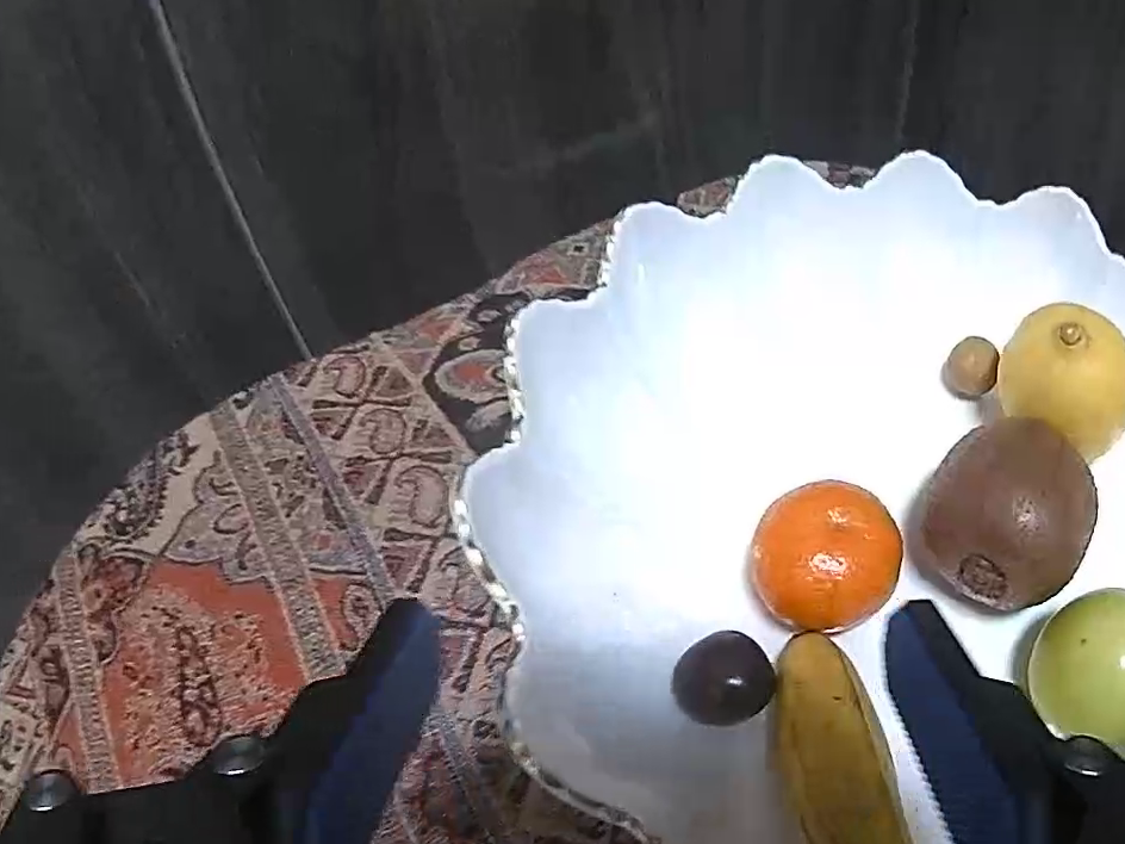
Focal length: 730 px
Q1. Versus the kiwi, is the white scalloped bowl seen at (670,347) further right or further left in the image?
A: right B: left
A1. B

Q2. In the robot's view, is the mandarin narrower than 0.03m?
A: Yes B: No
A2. B

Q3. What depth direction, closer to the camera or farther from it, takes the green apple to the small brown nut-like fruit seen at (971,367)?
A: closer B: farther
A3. B

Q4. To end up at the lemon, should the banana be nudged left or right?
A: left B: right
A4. B

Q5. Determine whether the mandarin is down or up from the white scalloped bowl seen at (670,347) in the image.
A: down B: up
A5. A

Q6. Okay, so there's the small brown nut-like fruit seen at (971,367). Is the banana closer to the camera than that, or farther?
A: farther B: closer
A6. B

